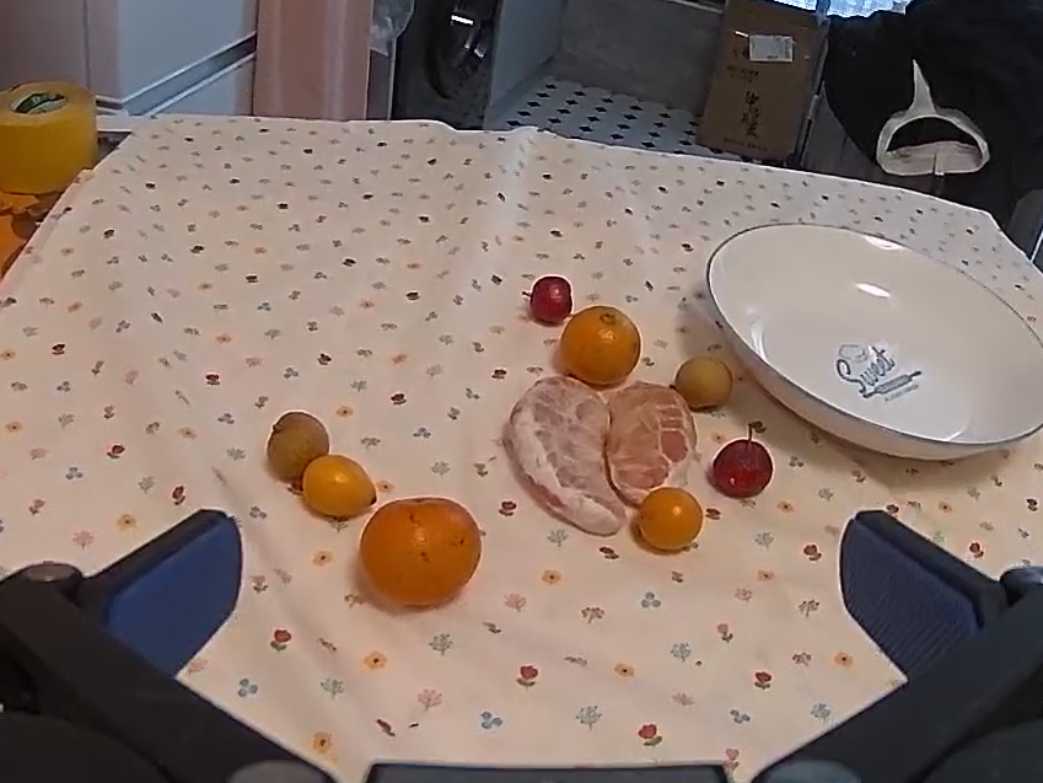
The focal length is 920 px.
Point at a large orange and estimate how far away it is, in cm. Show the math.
Location: (420, 547)
Edge pixels: (359, 553), (480, 553)
Size in pixels = 480 - 359 = 121 px
Real size ≈ 4.3 cm
Distance from the camera = focal length * real size / size in pixels = 920 * 4.3 / 121 = 32.7 cm
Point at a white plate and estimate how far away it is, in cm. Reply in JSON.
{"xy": [858, 331], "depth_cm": 52.3}
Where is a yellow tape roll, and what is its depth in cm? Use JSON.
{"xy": [38, 132], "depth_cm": 51.2}
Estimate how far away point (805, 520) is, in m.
0.390
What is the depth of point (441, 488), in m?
0.374
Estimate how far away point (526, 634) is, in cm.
31.6
